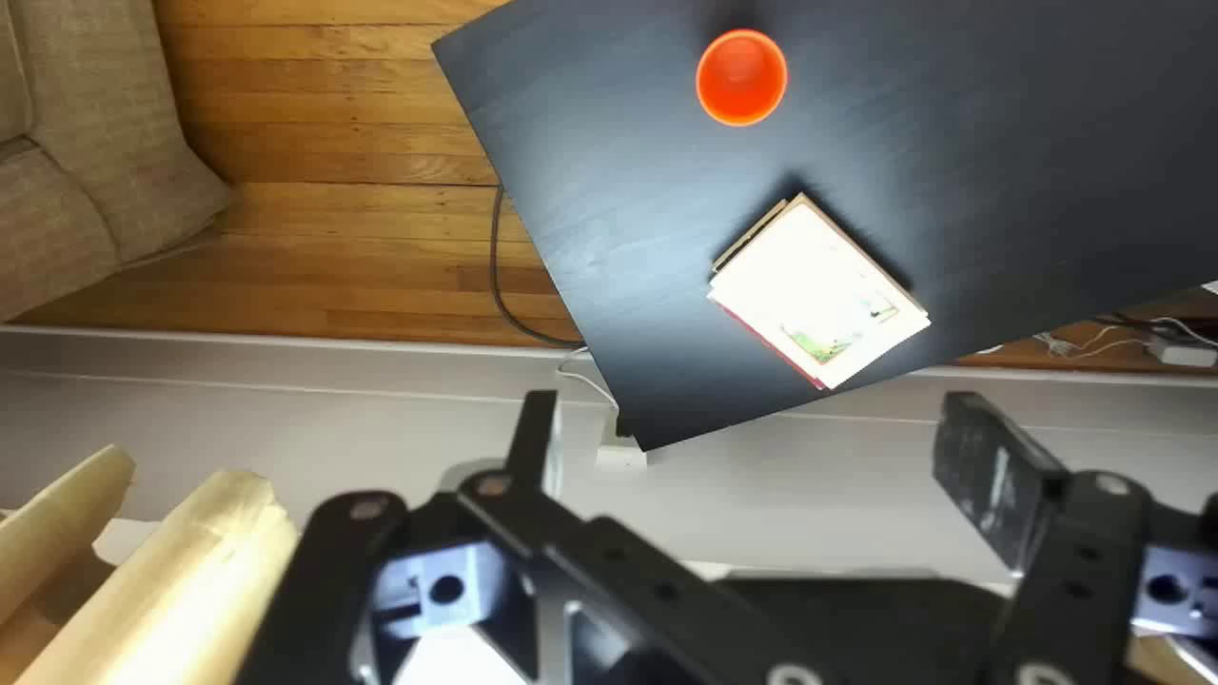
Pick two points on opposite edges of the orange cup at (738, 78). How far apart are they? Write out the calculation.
Physical span ≈ 8.2 cm
Opposite edges: (696, 78), (787, 78)
Apparent span = 787 − 696 = 91 px
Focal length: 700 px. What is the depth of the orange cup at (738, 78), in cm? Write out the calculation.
Distance from the camera = focal length × physical span ÷ apparent span = 700 × 8.2 ÷ 91 = 63.1 cm
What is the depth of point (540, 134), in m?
0.746
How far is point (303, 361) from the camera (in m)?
1.402
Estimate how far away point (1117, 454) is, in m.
1.149
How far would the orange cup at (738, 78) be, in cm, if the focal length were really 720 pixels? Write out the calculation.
Distance from the camera = focal length × physical span ÷ apparent span = 720 × 8.2 ÷ 91 = 64.9 cm
